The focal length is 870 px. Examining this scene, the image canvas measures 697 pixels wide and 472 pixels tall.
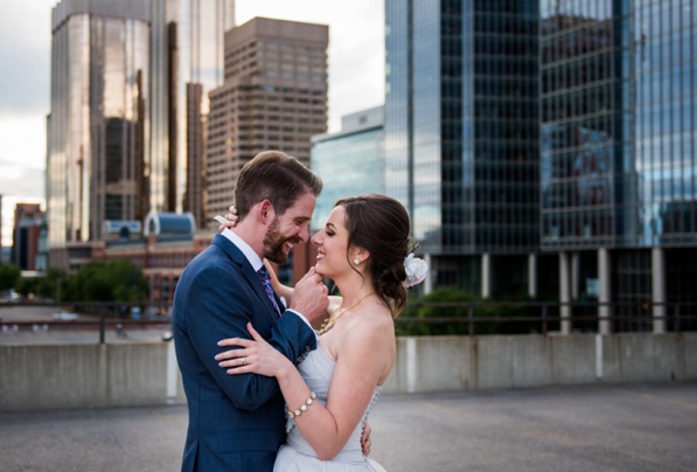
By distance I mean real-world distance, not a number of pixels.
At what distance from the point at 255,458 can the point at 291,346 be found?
1.50 feet

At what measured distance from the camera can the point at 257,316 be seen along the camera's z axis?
3.21m

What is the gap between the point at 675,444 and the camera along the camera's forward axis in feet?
29.6

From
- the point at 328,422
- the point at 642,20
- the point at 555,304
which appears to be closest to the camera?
the point at 328,422

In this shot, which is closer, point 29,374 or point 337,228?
point 337,228

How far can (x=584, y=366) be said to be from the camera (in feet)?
45.4

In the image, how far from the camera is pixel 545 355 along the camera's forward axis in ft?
44.6

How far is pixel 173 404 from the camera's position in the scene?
11307mm

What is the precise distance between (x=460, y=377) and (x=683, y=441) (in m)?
4.16

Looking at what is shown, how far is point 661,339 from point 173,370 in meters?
8.03

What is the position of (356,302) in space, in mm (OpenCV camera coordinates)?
(32, 261, 3448)

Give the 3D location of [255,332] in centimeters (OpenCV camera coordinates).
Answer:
(-33, 34, 306)

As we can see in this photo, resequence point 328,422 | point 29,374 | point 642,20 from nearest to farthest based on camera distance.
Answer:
point 328,422 < point 29,374 < point 642,20

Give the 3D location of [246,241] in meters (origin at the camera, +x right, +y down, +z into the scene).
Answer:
(-0.39, 0.02, 3.32)

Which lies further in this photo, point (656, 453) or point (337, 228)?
point (656, 453)

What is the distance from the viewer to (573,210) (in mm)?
72458

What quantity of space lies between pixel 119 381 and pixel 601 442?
5930 millimetres

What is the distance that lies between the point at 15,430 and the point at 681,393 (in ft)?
30.1

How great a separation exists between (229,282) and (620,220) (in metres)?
67.4

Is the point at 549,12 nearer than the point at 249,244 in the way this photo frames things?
No

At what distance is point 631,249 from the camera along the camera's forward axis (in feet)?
222

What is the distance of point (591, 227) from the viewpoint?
7031cm

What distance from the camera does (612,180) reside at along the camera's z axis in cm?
6812
